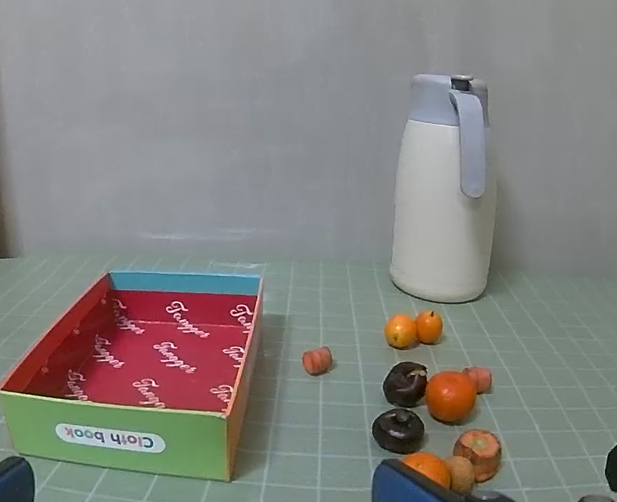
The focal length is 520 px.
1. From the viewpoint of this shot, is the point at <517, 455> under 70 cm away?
Yes
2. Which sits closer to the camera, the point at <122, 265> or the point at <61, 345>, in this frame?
The point at <61, 345>
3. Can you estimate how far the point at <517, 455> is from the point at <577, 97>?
Around 55.4 cm
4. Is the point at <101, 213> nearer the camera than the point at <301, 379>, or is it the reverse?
The point at <301, 379>
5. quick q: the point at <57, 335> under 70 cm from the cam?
Yes
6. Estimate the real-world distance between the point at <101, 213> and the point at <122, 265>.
Around 10.3 cm
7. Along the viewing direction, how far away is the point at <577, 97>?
Around 67.8 cm
